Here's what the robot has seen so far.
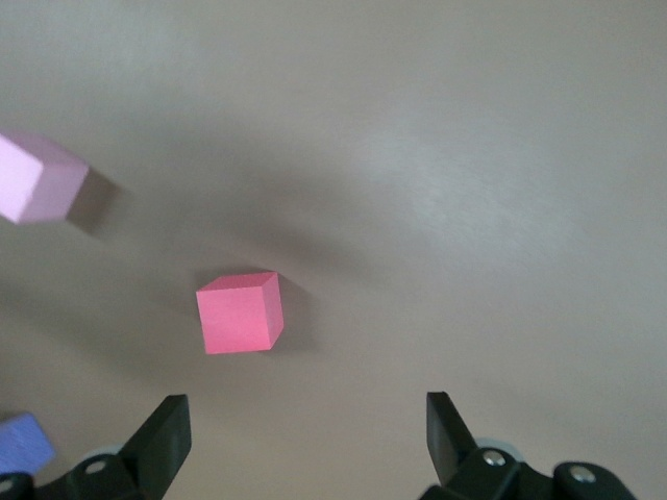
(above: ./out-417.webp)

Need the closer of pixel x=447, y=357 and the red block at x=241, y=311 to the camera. The red block at x=241, y=311 is the nearer one.
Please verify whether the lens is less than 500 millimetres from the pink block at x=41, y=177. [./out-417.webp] yes
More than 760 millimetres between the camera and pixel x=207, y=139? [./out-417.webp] no
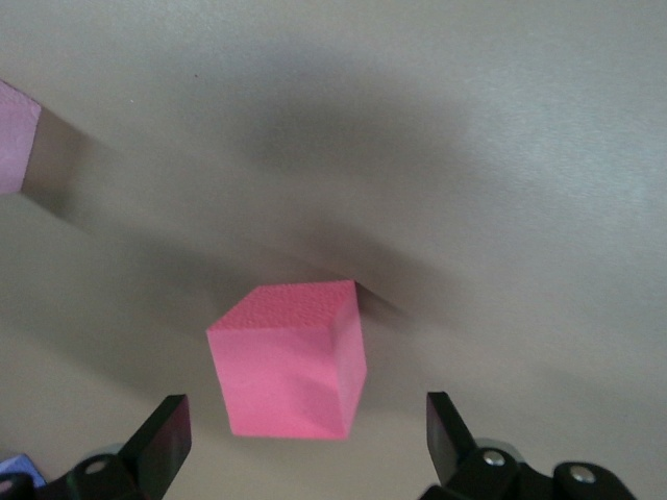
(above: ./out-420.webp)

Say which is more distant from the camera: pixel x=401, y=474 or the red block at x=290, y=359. Probably pixel x=401, y=474.
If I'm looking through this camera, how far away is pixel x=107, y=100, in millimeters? 235 millimetres.
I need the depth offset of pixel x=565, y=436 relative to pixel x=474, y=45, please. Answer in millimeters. Something like 43 millimetres.
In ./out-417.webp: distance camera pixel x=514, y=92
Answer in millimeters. It's about 353 millimetres away.
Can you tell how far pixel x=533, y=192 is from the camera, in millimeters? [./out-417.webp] Maybe 367 millimetres.
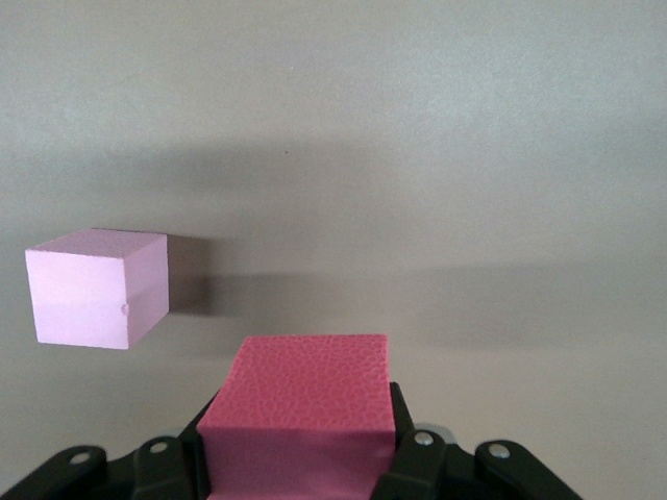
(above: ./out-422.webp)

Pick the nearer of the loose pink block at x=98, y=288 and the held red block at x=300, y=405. The held red block is nearer the lens.
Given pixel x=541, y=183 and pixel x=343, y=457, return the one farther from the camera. Pixel x=541, y=183, by depth.
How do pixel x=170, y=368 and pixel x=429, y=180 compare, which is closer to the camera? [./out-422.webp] Pixel x=429, y=180 is the nearer one.
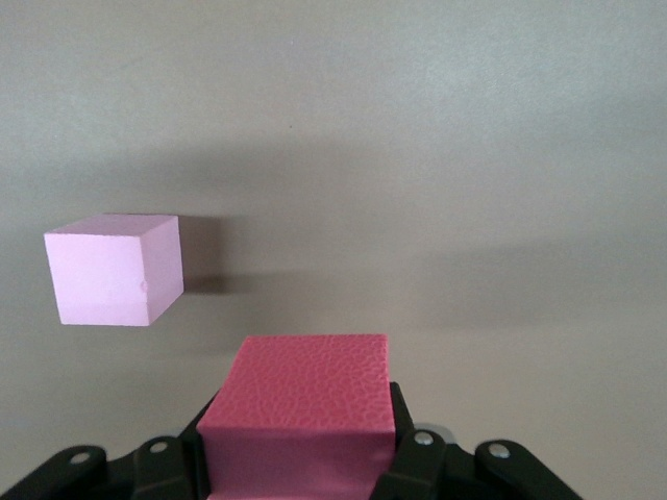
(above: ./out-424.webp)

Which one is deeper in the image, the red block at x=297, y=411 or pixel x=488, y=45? Pixel x=488, y=45, by depth.
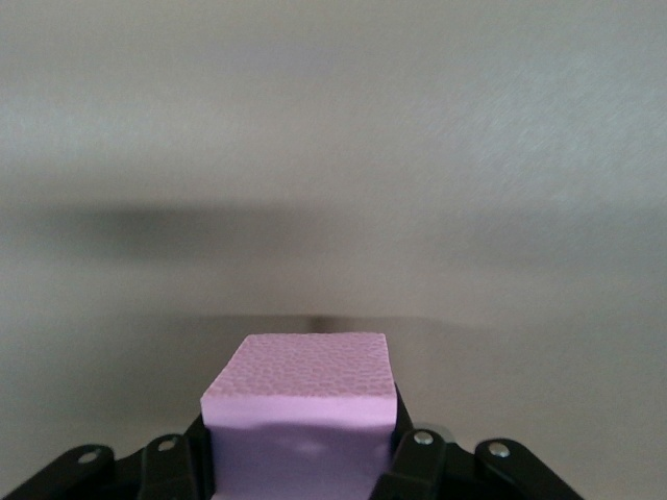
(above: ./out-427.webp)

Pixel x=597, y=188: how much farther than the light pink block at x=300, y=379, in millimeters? The gap is 68 millimetres.
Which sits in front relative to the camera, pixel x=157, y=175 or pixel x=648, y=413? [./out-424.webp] It looks like pixel x=157, y=175 is nearer.
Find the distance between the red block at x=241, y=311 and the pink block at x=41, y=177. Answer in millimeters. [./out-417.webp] Estimated: 212 millimetres.
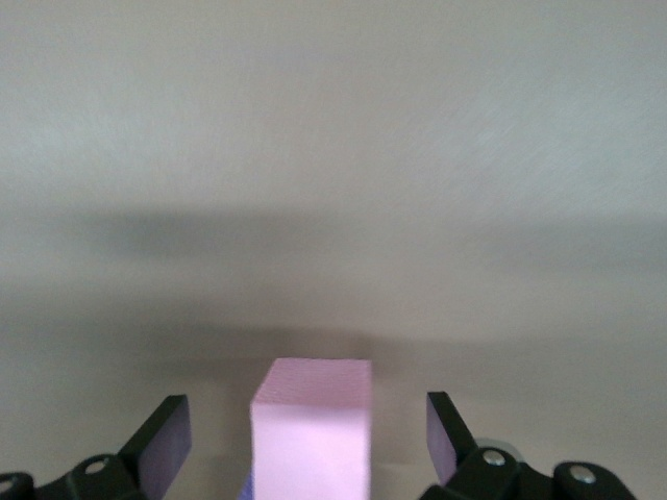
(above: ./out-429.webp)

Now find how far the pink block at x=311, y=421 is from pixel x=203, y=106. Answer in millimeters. Somewhere around 184 millimetres.
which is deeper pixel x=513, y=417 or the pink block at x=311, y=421 Pixel x=513, y=417, I'd say.
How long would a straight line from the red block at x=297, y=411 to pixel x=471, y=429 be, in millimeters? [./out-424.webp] roughly 281 millimetres
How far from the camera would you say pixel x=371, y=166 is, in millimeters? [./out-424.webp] It's 285 millimetres away.
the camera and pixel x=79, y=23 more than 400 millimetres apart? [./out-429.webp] no
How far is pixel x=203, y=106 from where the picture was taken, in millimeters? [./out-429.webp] About 236 millimetres from the camera.
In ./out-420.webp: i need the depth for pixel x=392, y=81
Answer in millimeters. I'd say 196 millimetres.
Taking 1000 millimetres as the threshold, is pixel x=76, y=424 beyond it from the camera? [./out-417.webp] no
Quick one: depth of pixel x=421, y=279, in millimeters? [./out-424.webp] Depth: 310 millimetres.
